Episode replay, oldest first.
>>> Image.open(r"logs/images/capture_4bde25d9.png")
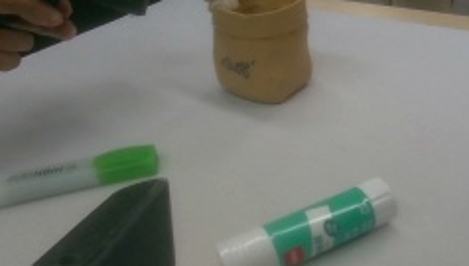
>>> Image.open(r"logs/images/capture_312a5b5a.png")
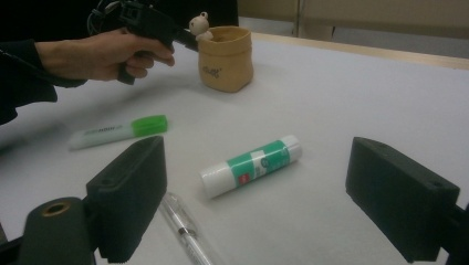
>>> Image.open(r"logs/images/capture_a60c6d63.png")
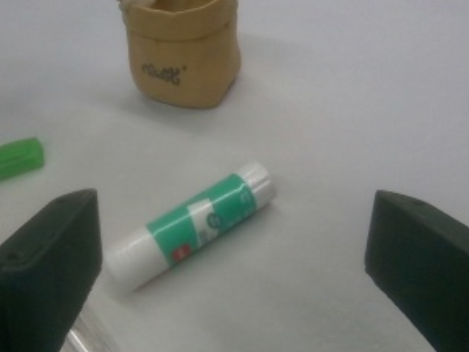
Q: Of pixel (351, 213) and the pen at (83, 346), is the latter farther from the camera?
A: No
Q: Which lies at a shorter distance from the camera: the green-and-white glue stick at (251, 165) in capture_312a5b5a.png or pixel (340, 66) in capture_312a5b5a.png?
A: The green-and-white glue stick at (251, 165) in capture_312a5b5a.png
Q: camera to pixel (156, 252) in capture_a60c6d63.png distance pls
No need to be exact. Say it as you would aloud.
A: Seventeen centimetres
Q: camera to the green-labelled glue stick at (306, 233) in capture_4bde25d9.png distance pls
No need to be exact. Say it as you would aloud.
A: Twenty-one centimetres
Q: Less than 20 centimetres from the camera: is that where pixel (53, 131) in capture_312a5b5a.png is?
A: No
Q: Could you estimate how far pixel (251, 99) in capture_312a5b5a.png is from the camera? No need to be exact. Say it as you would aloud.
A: Thirty-four centimetres
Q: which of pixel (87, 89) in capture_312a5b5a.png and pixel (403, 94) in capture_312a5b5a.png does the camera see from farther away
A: Pixel (87, 89) in capture_312a5b5a.png
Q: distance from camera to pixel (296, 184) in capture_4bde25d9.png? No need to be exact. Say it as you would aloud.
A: Twenty-seven centimetres
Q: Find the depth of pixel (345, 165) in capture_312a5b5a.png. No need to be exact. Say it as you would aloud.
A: Twenty-three centimetres
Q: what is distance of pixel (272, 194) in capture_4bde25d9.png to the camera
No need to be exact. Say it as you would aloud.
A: Twenty-seven centimetres
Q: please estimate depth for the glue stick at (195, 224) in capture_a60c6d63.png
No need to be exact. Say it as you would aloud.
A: Eighteen centimetres
